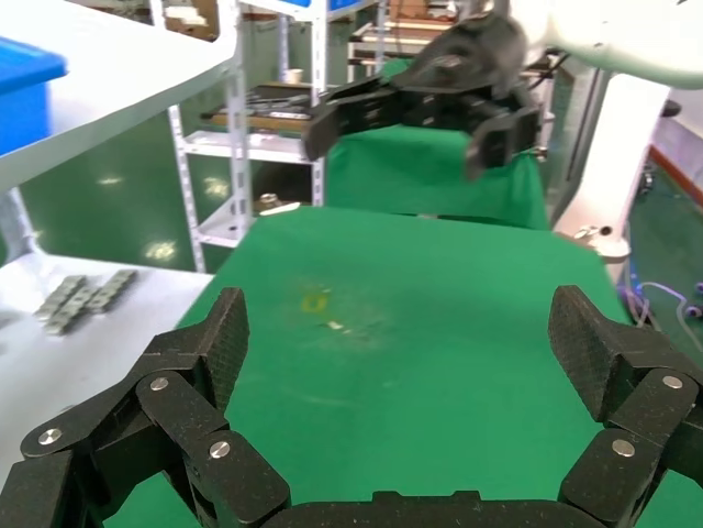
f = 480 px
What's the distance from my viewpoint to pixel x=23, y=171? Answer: approx. 0.362 meters
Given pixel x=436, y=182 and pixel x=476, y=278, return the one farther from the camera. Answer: pixel x=436, y=182
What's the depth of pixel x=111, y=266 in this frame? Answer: approx. 0.893 meters
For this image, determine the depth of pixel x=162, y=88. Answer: approx. 0.536 meters
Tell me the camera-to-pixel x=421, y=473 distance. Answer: approx. 0.443 meters
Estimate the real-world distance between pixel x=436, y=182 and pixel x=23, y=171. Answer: approx. 1.101 meters
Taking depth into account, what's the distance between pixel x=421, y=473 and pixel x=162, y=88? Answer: approx. 0.488 meters
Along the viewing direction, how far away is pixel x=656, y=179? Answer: approx. 3.262 meters
